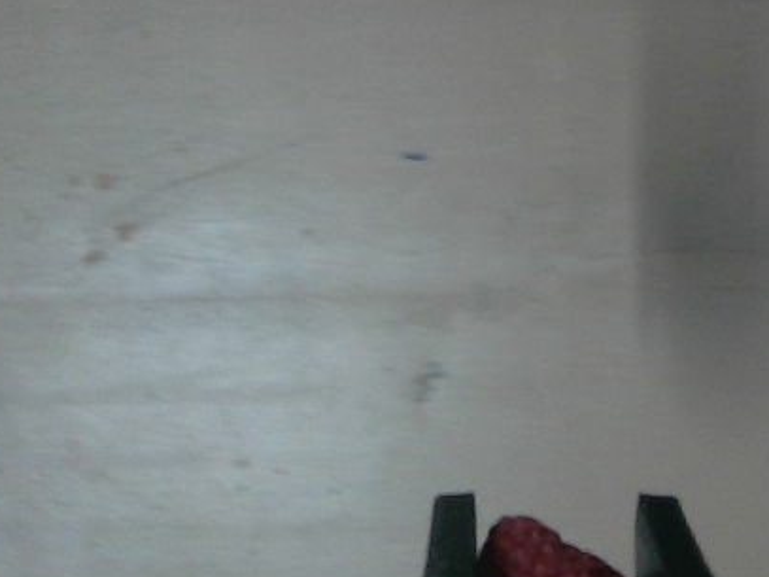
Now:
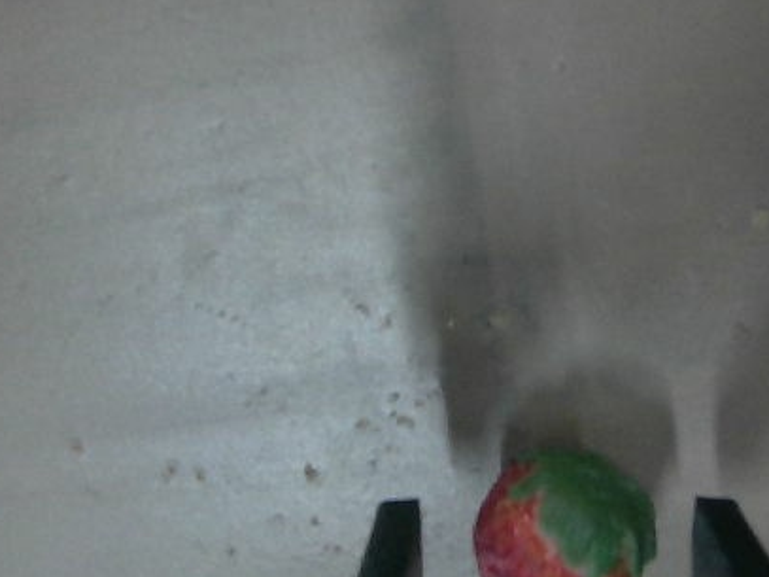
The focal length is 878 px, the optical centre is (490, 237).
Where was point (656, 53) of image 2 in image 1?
[34, 61]
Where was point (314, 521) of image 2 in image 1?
out of view
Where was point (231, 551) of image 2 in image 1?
out of view
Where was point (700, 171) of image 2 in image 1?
[62, 144]
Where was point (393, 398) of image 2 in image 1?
out of view
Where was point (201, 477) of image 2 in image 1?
out of view
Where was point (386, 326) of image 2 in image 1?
out of view
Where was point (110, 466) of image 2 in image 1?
out of view
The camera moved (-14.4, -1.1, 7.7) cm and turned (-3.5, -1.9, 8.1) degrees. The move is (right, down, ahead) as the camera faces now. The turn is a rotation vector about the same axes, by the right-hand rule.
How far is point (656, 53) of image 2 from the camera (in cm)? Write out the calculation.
Same point in image 1: (34, 61)
Lens distortion: small
Corrected for the turn = (34, 61) rotated by (3.5, 1.9, -8.1) degrees = (41, 72)
Parallax in x = 41 - 656 = -615 px
Pixels from centre = 41 - 490 = -449 px
Depth = (focal length · move right - pixels from centre · move ahead) / parallax = (878 · (-14.4) - (-449) · 7.7) / (-615) = (-12643.2 - (-3457.3)) / (-615) = -9185.9 / (-615) = 14.9 cm
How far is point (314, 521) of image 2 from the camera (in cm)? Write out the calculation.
Same point in image 1: out of view, so can't triangulate
Depth ≈ 17.5 cm
